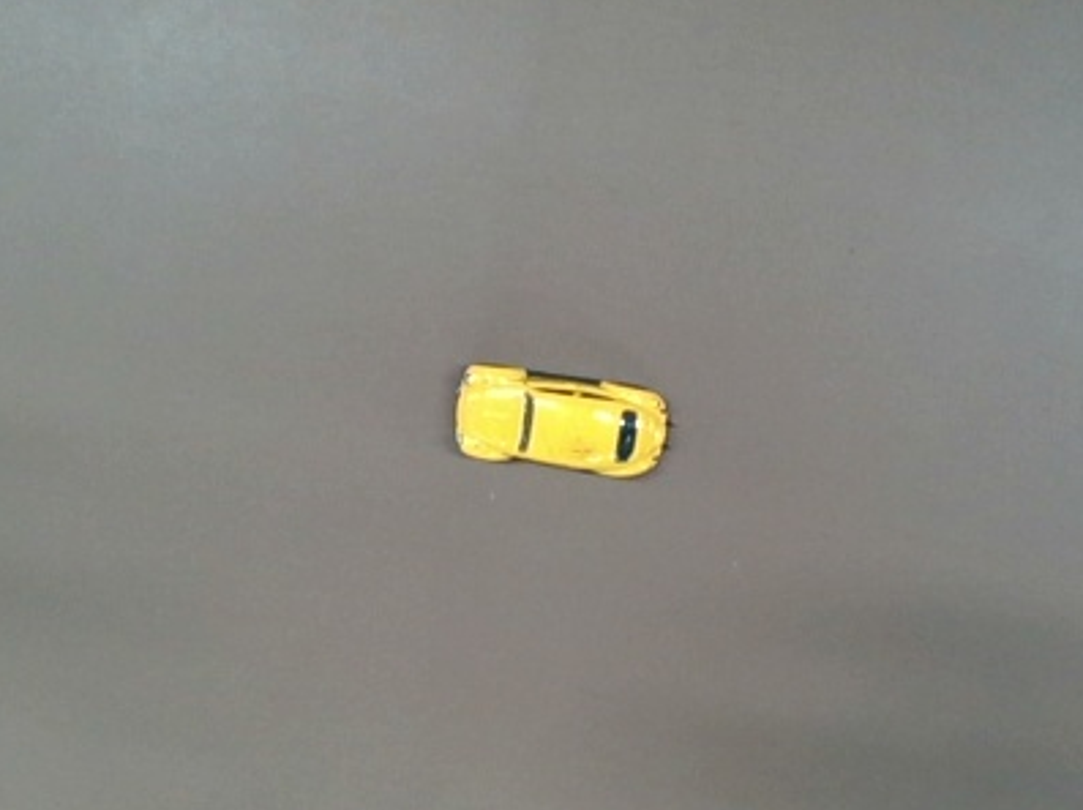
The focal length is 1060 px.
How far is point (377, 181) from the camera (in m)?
0.53
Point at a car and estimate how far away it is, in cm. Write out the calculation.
Location: (563, 418)
Edges: (454, 407), (667, 439)
Size in the image = √((667 - 454)² + (439 - 407)²) = 215 px
True size ≈ 10.7 cm
Distance from the camera = focal length · true size / size in the image = 1060 · 10.7 / 215 = 52.8 cm
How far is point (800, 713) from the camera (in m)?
0.57
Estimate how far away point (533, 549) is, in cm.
56.4
